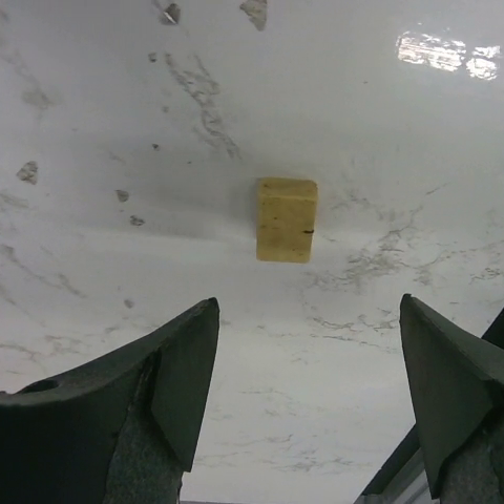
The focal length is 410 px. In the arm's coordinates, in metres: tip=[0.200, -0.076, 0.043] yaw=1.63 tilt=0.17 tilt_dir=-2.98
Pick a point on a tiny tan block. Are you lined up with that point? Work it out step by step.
Tiny tan block: at (287, 200)
Where the gripper would land: (309, 258)
Offset right in the picture: about -0.007 m
Offset up in the picture: about 0.029 m
Picture right, in the arm's axes = (cos(yaw), sin(yaw)) = (cos(1.63), sin(1.63)) = (-0.059, 0.998)
Picture up, in the arm's axes = (-sin(yaw), cos(yaw)) = (-0.998, -0.059)
Move = offset right * picture right + offset up * picture up = -0.007 * (-0.059, 0.998) + 0.029 * (-0.998, -0.059) = (-0.029, -0.009) m
New position = tip + move = (0.200, -0.076) + (-0.029, -0.009) = (0.171, -0.085) m
Distance to move = sqrt((-0.029)^2 + (-0.009)^2) = 0.030 m
Lined up (within 0.02 m)? 0.030 >= 0.02, so no
